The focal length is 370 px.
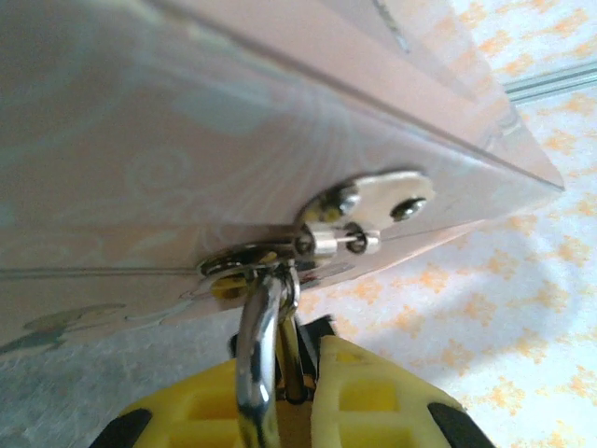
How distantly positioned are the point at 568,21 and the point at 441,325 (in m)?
0.56

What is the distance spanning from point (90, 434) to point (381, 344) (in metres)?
0.55

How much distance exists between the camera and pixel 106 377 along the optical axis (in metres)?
0.21

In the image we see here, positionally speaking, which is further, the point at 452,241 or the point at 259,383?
the point at 452,241

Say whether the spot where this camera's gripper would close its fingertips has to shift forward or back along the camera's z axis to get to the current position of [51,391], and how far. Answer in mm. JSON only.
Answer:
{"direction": "forward", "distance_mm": 77}

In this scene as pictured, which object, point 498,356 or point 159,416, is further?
point 498,356

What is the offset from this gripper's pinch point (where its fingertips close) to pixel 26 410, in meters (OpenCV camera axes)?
(-0.117, 0.045, 0.063)

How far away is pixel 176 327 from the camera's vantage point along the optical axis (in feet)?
0.96

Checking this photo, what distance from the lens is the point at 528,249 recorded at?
0.66 m

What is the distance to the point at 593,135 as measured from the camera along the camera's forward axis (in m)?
0.70

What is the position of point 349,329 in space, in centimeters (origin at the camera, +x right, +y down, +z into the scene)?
(10.3, 19.3, 68.1)

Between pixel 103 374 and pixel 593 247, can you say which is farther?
pixel 593 247

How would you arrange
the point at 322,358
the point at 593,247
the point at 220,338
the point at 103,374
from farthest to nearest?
1. the point at 593,247
2. the point at 220,338
3. the point at 103,374
4. the point at 322,358

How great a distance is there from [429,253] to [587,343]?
0.28m

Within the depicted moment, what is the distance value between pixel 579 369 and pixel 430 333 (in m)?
0.23

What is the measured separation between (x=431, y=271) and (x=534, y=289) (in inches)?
6.77

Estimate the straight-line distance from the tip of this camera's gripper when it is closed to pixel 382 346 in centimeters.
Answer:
61.5

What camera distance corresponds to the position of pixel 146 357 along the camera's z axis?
0.25m

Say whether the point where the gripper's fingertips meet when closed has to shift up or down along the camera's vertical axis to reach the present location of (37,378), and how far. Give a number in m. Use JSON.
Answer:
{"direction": "down", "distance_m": 0.035}

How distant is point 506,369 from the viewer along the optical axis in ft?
1.98

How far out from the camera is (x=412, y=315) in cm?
66.5

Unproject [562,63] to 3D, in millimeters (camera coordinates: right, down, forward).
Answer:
(525, -315, 712)

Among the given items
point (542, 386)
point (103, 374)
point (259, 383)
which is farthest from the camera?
point (542, 386)

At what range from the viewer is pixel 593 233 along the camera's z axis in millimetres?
643

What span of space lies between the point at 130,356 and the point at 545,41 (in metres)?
0.81

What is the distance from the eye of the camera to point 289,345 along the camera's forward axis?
86mm

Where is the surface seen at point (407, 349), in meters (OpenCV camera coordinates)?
(0.201, 0.221, 0.647)
